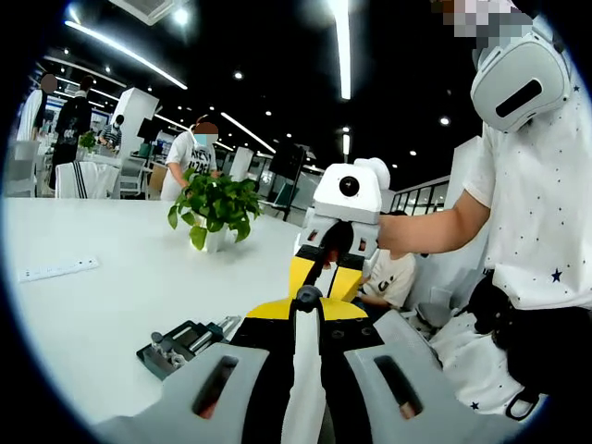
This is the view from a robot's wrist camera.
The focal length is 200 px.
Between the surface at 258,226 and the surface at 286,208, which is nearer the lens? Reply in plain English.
The surface at 258,226, by the look of it.
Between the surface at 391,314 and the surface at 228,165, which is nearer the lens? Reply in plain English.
The surface at 391,314, by the look of it.
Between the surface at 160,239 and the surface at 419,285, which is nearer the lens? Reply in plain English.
The surface at 160,239, by the look of it.
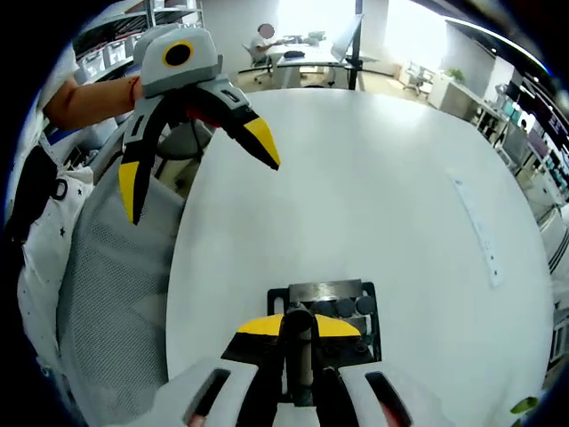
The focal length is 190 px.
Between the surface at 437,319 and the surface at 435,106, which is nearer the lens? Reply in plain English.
The surface at 437,319, by the look of it.
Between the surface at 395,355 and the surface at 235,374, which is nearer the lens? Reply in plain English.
The surface at 235,374, by the look of it.
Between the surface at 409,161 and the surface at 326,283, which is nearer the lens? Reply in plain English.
The surface at 326,283, by the look of it.
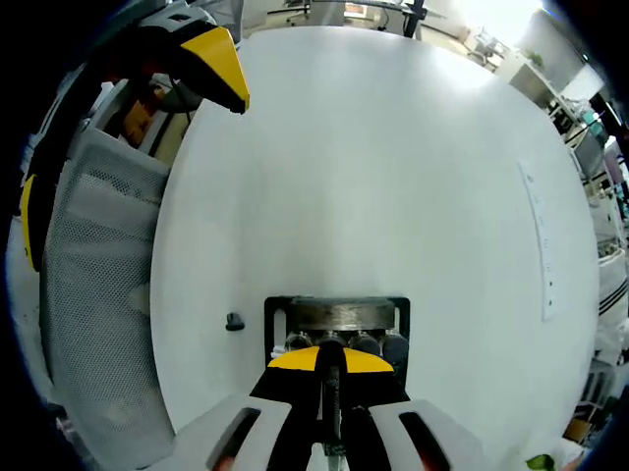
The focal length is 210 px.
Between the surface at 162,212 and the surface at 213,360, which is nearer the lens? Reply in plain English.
The surface at 213,360, by the look of it.
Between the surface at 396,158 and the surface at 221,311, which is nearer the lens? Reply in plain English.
The surface at 221,311, by the look of it.
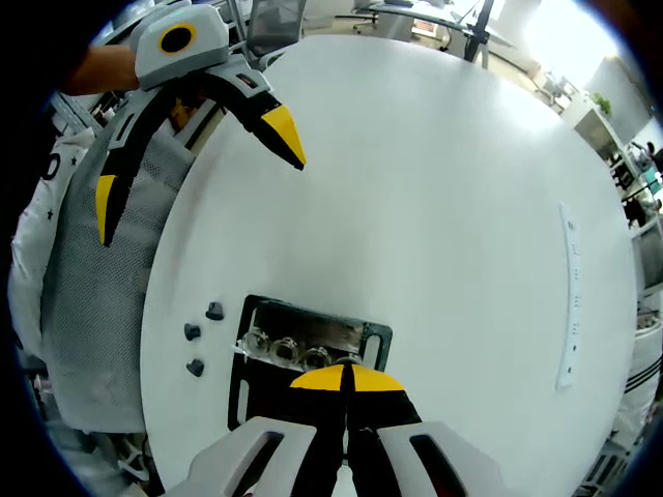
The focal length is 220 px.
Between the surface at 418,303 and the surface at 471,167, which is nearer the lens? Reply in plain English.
The surface at 418,303, by the look of it.
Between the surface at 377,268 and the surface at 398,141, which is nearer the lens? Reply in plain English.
The surface at 377,268, by the look of it.
